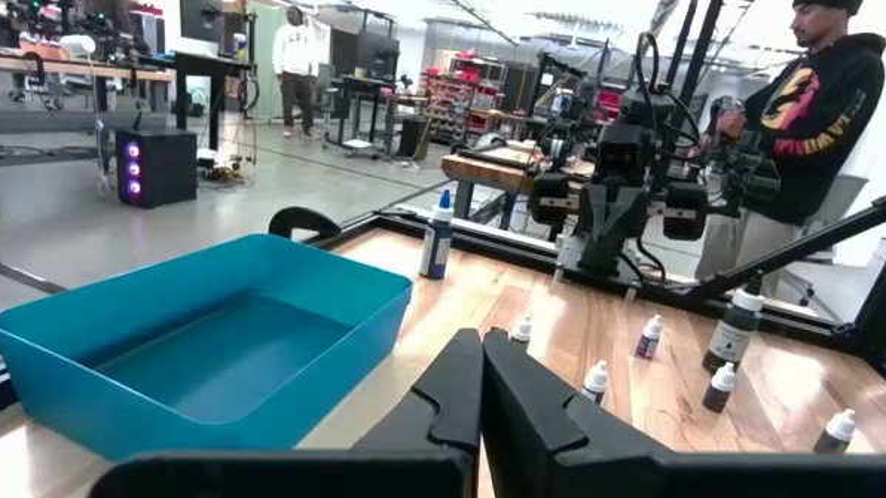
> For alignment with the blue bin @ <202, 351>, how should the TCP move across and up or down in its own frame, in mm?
left: 216 mm, down: 148 mm
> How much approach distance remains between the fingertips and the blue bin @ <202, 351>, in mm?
264 mm
